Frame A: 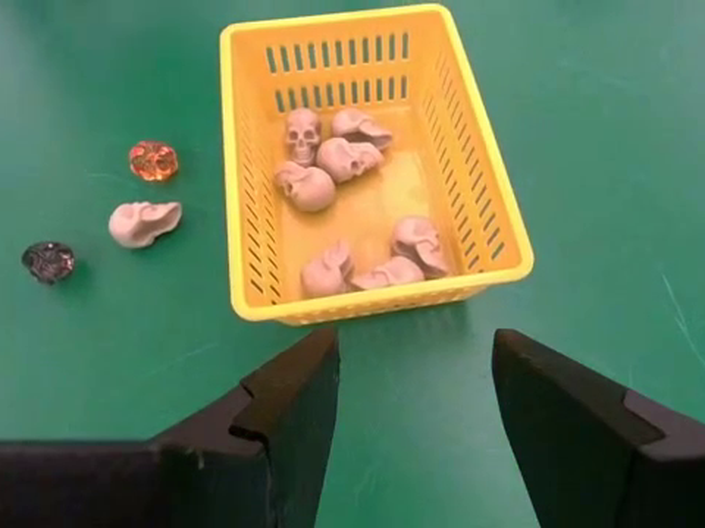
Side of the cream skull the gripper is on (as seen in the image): right
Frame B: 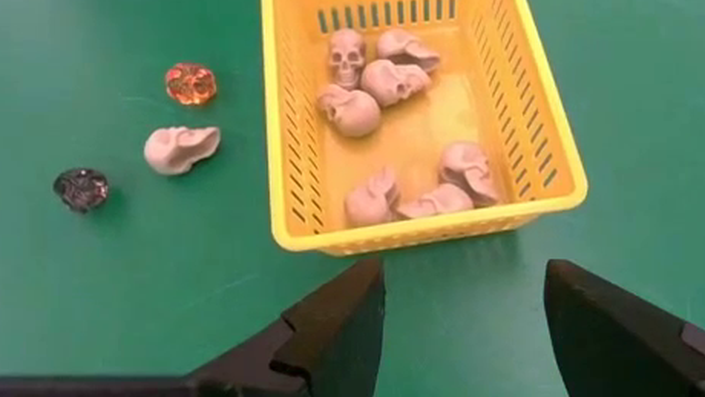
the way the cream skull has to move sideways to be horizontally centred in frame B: right.
